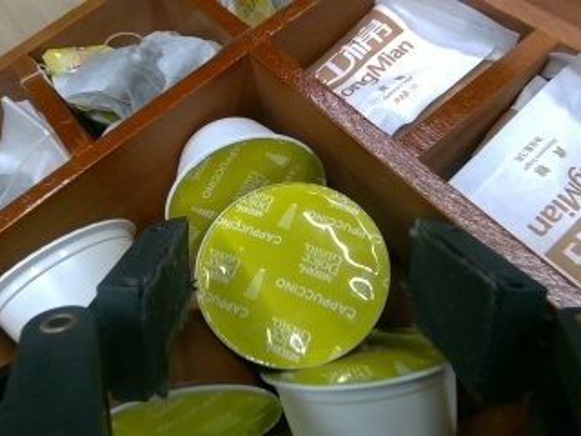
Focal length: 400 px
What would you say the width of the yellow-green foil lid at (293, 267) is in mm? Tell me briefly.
Just about 44 mm.
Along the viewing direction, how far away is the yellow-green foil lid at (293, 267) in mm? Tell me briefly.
103 mm, roughly.
